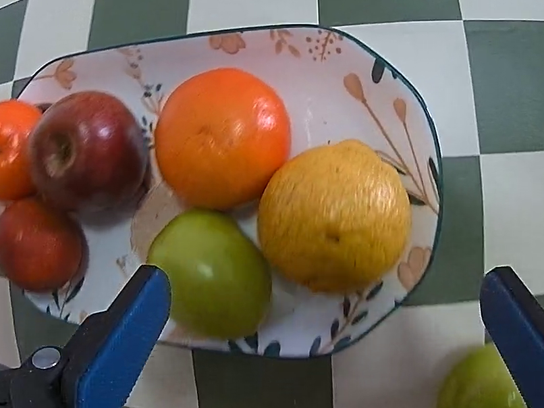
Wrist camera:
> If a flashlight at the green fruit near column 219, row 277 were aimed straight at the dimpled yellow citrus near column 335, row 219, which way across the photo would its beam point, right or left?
Right
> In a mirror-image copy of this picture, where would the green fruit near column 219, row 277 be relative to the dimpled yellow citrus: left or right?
Right
